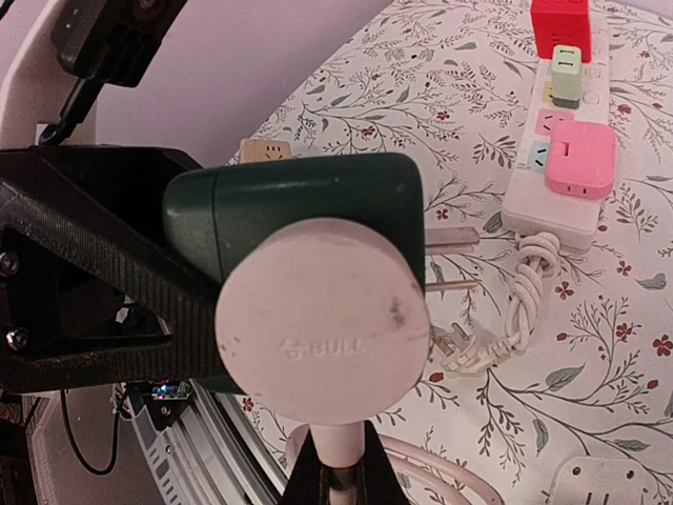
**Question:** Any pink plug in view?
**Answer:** Yep.

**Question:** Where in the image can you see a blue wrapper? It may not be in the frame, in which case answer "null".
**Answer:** null

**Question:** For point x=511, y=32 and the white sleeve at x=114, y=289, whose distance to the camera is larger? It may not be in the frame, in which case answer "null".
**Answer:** null

